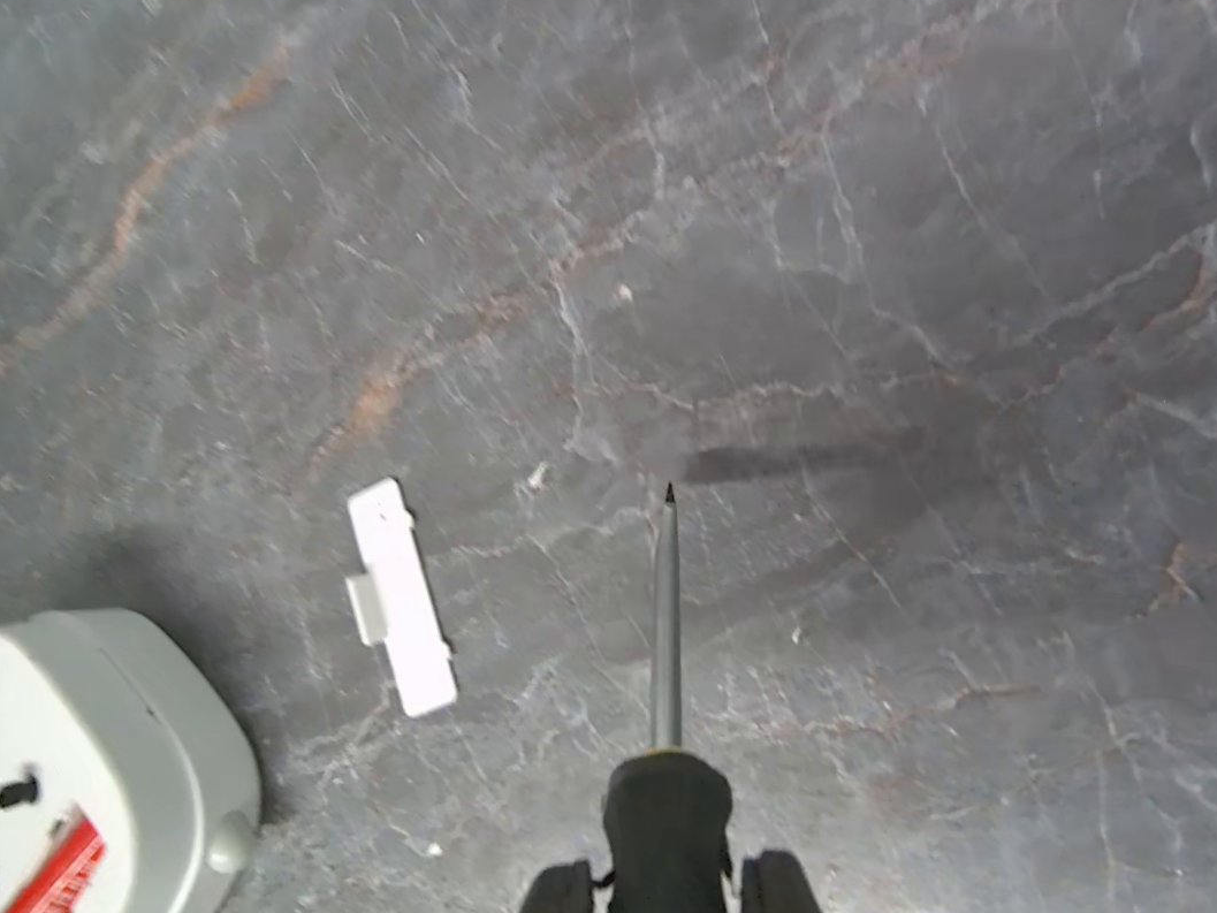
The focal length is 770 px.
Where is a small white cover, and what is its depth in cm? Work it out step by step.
Location: (401, 595)
Endpoints: (361, 491), (426, 713)
Span in pixels = sqrt((426 - 361)^2 + (713 - 491)^2) = 231 px
True span ≈ 5.9 cm
Distance from the camera = focal length * true span / span in pixels = 770 * 5.9 / 231 = 19.7 cm
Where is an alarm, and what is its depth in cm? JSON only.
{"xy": [90, 702], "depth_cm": 20.1}
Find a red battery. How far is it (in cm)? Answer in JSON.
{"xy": [43, 900], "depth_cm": 19.6}
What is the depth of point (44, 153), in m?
0.266
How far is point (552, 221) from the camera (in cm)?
20.0
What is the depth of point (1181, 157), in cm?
15.4
